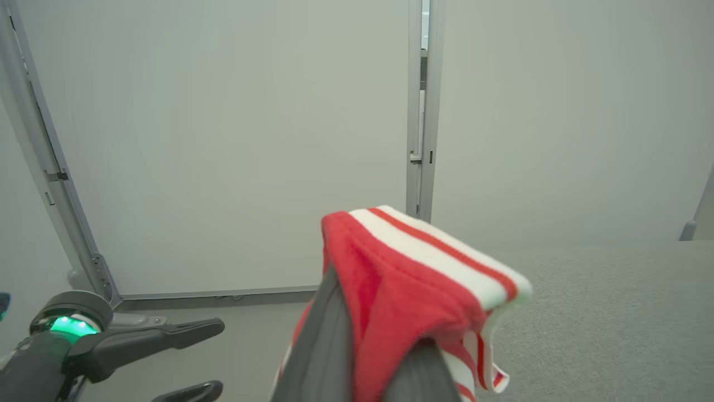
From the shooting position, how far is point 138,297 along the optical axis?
0.877 meters

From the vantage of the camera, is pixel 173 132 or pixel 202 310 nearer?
pixel 173 132

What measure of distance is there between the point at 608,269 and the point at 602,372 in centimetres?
22.1

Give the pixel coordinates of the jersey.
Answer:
[412, 280]

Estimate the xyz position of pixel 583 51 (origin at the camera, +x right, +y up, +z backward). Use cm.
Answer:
(58.5, 38.3, -67.6)

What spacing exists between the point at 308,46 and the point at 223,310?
843 mm

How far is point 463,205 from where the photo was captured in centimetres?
80.8

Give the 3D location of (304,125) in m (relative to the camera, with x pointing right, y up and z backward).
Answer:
(-0.136, 0.198, -0.726)

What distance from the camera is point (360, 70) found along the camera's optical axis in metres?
0.688

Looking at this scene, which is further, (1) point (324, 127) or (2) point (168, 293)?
(2) point (168, 293)

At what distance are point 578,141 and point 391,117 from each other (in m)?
0.532

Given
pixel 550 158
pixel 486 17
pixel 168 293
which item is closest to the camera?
pixel 486 17

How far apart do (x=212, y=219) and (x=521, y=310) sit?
0.779 meters

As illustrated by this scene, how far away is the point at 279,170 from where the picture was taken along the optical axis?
0.761m

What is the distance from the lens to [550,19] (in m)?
0.652

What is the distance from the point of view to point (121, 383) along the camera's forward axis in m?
0.662

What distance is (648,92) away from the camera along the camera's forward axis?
70.9cm

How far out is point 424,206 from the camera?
0.810 metres
